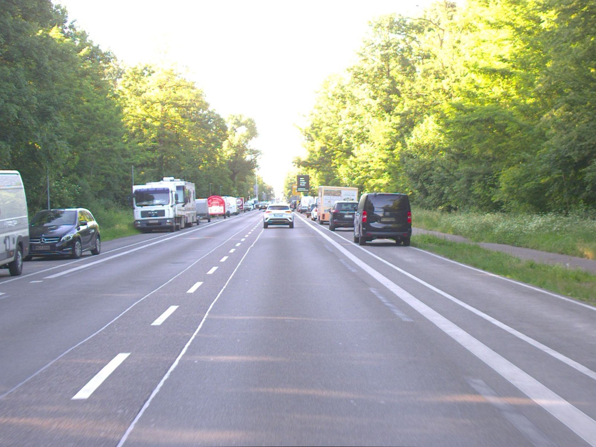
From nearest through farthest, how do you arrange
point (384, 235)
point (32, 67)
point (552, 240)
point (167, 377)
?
point (167, 377) < point (552, 240) < point (384, 235) < point (32, 67)

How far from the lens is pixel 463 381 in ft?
35.8

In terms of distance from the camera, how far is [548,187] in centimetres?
5040

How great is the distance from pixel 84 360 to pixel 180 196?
201 feet

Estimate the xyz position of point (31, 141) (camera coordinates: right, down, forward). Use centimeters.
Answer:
(-1224, -373, 5863)

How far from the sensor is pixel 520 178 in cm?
5179

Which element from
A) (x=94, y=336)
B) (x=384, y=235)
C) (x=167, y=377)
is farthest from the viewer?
(x=384, y=235)

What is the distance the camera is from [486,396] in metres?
10.1

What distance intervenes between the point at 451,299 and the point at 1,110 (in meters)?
30.4

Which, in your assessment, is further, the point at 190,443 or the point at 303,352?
the point at 303,352

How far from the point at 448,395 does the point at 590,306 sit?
9826 millimetres

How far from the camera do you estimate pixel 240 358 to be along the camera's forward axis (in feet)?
41.0

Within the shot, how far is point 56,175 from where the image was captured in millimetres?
67318

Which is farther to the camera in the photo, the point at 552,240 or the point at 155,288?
the point at 552,240

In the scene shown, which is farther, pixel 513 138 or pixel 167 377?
pixel 513 138

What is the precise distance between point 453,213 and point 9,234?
170 ft

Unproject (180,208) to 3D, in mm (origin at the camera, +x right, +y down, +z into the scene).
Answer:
(-6777, -835, 73281)

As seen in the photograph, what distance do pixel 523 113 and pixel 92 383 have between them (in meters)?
43.2

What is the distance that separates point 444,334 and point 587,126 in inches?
904

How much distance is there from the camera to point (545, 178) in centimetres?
4705

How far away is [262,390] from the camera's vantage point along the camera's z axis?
10283 millimetres

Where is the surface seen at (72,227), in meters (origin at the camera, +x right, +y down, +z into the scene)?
(-6.88, 0.11, 38.92)

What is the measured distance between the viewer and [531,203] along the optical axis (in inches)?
2037
